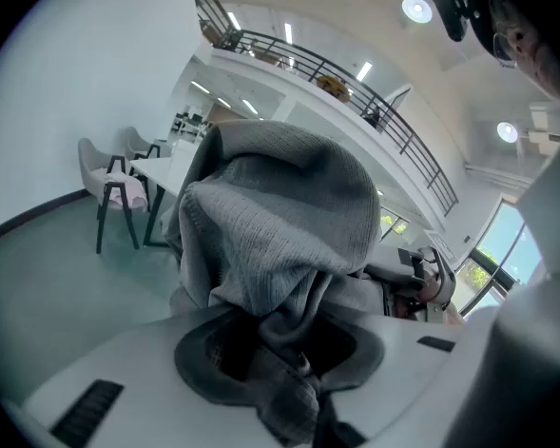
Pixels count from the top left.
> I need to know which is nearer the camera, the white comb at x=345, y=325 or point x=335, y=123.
I can't see the white comb here.
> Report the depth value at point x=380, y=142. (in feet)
Around 8 ft.
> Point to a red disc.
I can't answer that: there isn't a red disc in the photo.
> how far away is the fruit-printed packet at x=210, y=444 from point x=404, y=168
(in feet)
I don't see the fruit-printed packet anywhere in the frame.
